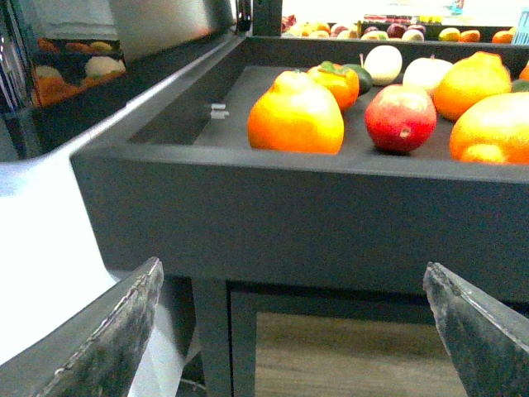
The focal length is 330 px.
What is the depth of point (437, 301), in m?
0.094
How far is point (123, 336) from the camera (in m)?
0.078
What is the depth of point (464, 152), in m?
0.300
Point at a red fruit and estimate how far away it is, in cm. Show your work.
Pixel: (401, 116)
Endpoints: (365, 112), (435, 125)
Span in the image = sqrt((435 - 365)^2 + (125 - 112)^2) = 71 px
Physical span ≈ 7.4 cm
Depth = focal length * physical span / span in the image = 330 * 7.4 / 71 = 34.4 cm
